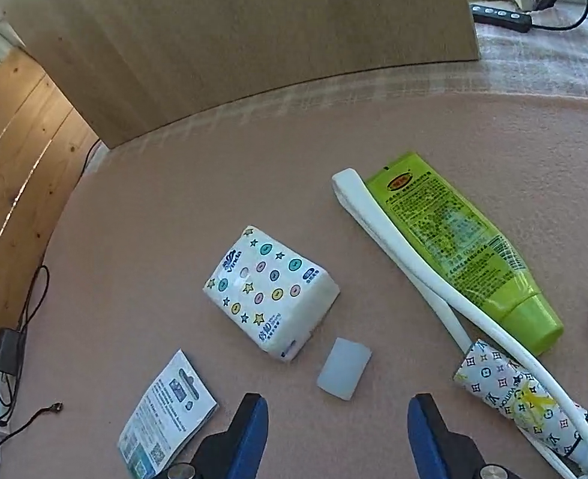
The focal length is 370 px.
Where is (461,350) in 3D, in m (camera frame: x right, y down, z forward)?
(0.082, 0.053, 0.162)

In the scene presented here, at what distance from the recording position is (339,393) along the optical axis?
0.174 metres

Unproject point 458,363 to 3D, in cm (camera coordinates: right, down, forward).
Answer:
(7.9, 5.9, 15.9)

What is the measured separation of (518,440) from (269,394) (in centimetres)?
14.0

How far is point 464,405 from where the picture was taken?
14.7 centimetres

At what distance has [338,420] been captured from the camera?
17.5 centimetres

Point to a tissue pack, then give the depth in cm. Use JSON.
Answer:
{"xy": [272, 289], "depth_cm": 20.2}

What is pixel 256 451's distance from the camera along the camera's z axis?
0.089 meters

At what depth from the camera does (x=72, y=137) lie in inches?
22.49

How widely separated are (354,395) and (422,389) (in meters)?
0.036

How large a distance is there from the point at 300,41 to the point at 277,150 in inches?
4.37

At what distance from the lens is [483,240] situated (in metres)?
0.172

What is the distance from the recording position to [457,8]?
0.229 m

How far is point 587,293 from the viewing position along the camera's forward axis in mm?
141

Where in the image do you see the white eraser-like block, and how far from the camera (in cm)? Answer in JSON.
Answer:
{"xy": [343, 368], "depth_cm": 17.7}

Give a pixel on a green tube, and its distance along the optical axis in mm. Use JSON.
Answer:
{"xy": [459, 249], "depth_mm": 177}

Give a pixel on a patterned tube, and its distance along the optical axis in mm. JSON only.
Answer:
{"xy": [519, 400], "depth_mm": 125}

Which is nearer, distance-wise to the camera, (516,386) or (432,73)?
(516,386)

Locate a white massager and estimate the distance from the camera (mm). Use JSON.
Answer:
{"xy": [494, 332], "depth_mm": 123}

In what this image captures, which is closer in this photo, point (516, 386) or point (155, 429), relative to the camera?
point (516, 386)

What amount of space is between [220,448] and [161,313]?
0.224 m
